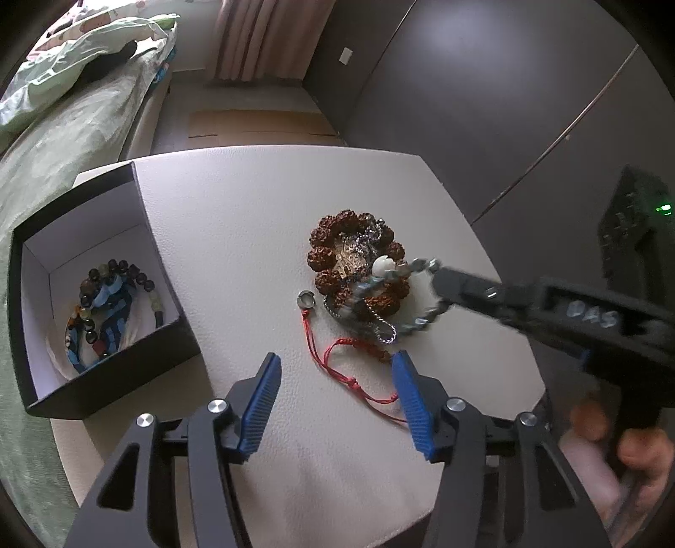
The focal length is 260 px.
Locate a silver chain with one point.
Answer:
(366, 245)

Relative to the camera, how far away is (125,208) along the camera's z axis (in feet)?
0.419

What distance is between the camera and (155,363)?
0.339ft

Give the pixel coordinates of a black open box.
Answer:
(105, 249)

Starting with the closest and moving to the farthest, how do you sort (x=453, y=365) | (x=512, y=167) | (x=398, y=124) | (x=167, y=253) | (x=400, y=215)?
(x=167, y=253) → (x=453, y=365) → (x=400, y=215) → (x=512, y=167) → (x=398, y=124)

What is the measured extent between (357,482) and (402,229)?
0.733 feet

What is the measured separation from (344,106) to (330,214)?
111.1cm

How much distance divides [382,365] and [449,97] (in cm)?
79.0

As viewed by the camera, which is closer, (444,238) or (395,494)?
(395,494)

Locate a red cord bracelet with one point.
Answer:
(337, 358)

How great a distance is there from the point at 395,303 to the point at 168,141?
1.100 meters

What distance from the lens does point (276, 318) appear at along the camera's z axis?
16.6 centimetres

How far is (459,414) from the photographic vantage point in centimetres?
6.8

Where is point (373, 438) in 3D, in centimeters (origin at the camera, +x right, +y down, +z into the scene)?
(2.4, 9.9, 14.9)

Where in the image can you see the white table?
(253, 220)

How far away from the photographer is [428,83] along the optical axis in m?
0.602

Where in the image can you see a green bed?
(63, 126)

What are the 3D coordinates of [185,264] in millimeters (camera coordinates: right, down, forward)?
(-105, -16, 157)

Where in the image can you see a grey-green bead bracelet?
(415, 296)

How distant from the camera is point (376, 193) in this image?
0.857 ft

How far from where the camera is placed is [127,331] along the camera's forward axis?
0.374 ft

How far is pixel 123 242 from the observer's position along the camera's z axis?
0.459 feet

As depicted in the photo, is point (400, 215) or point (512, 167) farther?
point (512, 167)
